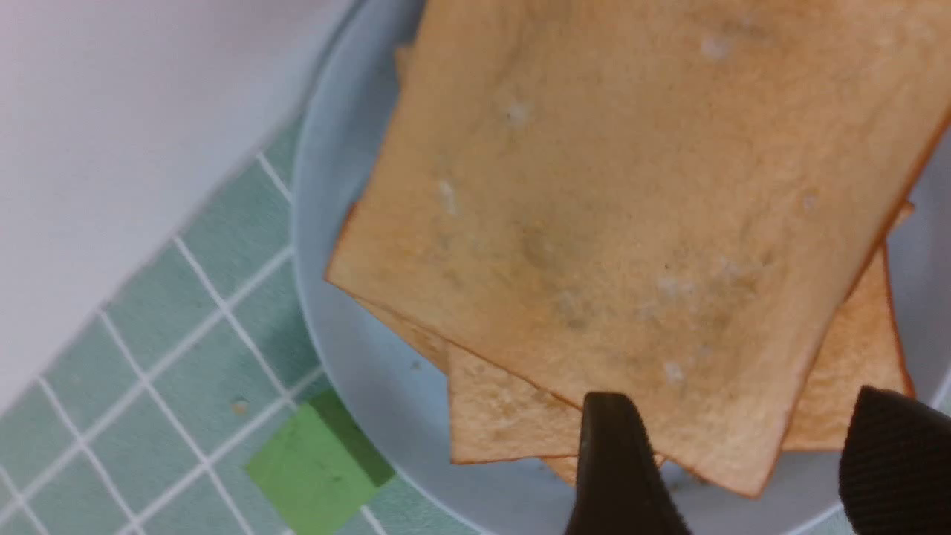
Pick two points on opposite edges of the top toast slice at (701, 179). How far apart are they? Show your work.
Real size ≈ 10.4 cm
Endpoints: (417, 39), (864, 260)
Size in the image = sqrt((864 - 417)^2 + (260 - 39)^2) = 499 px
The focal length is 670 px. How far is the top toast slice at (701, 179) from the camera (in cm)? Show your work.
Depth = focal length * real size / size in the image = 670 * 10.4 / 499 = 14.0 cm
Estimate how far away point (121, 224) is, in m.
0.246
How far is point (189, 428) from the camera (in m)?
0.264
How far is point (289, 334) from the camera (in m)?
0.246
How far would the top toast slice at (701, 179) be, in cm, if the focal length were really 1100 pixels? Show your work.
Depth = focal length * real size / size in the image = 1100 * 10.4 / 499 = 22.9 cm
